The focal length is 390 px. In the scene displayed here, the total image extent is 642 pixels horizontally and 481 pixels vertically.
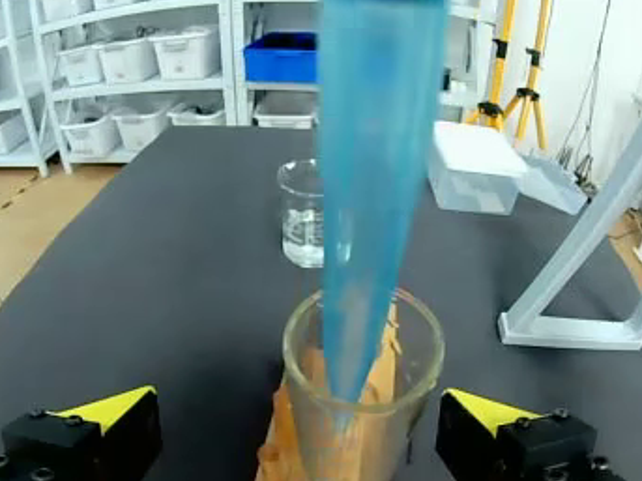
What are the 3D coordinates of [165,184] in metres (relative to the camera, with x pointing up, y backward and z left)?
(0.075, -0.489, 0.203)

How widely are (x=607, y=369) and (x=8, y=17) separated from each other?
2.711m

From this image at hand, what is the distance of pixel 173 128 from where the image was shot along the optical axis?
25.63 inches

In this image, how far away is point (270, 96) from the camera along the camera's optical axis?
79.32 inches

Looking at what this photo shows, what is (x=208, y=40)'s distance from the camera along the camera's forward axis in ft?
5.381

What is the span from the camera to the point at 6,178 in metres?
2.101

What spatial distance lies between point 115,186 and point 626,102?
9.293 ft

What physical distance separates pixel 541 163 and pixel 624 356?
339 millimetres

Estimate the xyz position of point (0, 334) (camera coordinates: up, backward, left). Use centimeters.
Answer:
(-8.6, -27.4, 30.0)

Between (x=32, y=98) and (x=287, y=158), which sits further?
(x=32, y=98)

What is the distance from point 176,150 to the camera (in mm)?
571

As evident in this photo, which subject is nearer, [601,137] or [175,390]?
[175,390]

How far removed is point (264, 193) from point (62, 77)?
8.237 ft

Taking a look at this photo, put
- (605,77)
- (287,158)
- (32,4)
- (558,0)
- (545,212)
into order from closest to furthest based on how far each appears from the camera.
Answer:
(545,212), (287,158), (32,4), (558,0), (605,77)

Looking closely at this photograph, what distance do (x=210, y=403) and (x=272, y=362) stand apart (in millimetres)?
56

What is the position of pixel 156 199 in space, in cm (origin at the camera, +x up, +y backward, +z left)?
(5.2, -45.7, 20.3)

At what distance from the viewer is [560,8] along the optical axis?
5.468ft

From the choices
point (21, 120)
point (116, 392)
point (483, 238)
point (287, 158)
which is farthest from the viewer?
point (21, 120)

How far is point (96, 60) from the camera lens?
1.719 meters

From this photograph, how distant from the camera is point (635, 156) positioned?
0.191 meters

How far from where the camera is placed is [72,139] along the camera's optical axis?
1.927 m

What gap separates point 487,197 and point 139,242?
1.312 feet
